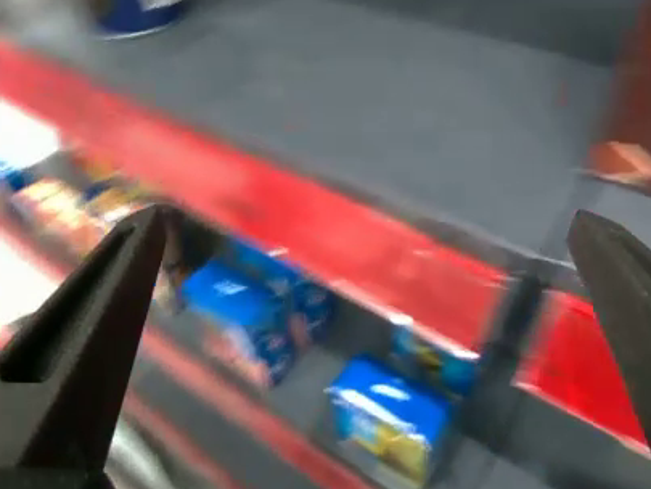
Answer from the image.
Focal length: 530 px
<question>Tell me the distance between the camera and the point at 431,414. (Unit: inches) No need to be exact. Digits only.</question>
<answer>17</answer>
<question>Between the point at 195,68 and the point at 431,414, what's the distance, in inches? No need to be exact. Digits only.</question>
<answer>13</answer>
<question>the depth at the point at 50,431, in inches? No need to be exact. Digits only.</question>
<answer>3</answer>
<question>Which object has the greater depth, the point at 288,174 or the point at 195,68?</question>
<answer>point at 195,68</answer>
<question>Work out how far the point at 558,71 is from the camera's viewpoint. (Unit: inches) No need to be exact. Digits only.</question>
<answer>10</answer>
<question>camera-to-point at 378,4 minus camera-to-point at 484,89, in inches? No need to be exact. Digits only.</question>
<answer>2</answer>
